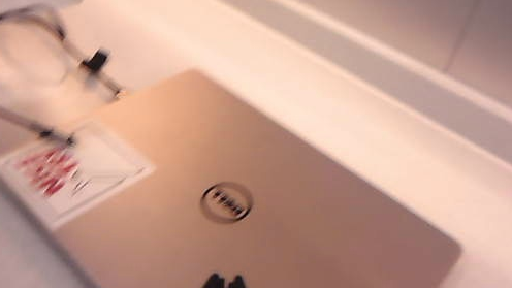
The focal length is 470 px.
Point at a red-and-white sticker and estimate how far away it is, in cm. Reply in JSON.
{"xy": [71, 167], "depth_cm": 38.3}
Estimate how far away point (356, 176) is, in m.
0.427
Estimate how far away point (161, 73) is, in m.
0.536
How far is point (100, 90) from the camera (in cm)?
49.8
